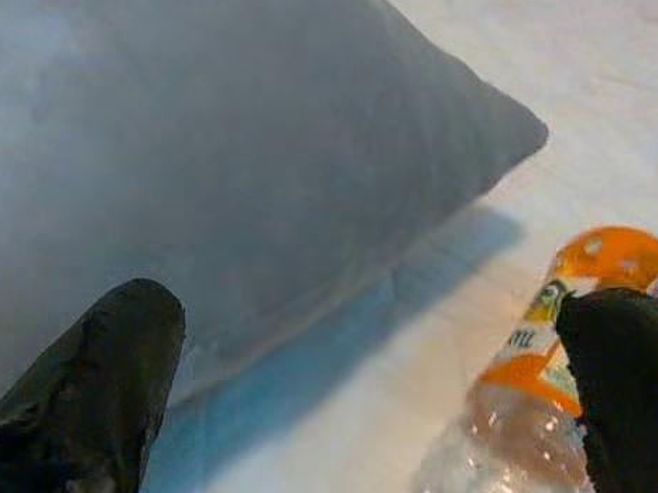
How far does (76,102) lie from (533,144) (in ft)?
0.61

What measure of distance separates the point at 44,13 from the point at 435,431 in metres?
0.20

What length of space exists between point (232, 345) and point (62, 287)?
0.05 meters

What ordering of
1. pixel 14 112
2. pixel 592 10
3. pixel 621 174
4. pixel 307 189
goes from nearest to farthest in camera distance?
pixel 14 112 < pixel 307 189 < pixel 621 174 < pixel 592 10

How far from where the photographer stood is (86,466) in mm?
62

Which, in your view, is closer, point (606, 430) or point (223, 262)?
point (606, 430)

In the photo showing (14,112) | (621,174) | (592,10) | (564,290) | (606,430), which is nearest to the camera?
(606,430)

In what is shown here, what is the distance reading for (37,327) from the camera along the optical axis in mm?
142

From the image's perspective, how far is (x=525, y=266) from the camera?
0.29m

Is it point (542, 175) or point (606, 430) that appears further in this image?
point (542, 175)

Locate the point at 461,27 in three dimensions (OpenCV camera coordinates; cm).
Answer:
(10.7, -17.7, 46.8)

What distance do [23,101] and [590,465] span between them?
0.16m

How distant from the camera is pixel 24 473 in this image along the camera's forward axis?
57 mm

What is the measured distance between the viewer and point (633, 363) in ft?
0.26

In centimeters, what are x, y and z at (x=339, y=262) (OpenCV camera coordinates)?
(0.4, 0.5, 19.4)

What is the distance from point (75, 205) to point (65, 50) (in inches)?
1.85

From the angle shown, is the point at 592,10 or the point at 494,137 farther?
the point at 592,10

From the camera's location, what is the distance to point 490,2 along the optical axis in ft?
1.64

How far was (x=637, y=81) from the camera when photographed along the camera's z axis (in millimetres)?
402

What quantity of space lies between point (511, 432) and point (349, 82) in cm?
13.6

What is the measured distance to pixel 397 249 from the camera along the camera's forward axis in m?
0.22

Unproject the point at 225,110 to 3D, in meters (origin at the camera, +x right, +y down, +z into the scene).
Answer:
(-0.030, -0.039, 0.167)

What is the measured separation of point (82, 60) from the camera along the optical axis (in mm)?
160
